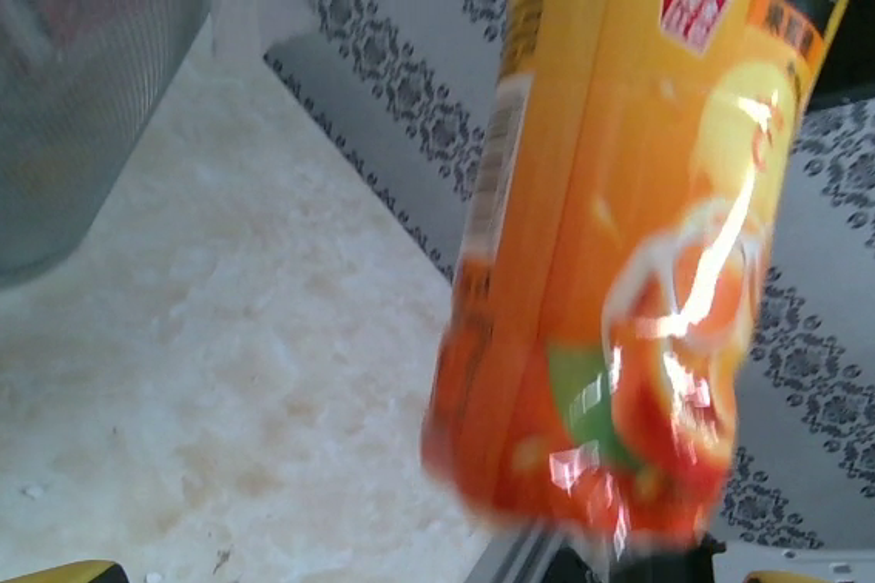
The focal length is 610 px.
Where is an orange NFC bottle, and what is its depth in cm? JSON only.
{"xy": [645, 119], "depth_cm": 9.9}
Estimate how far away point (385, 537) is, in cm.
42.0
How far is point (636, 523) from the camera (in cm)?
11.0
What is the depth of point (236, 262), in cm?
46.7
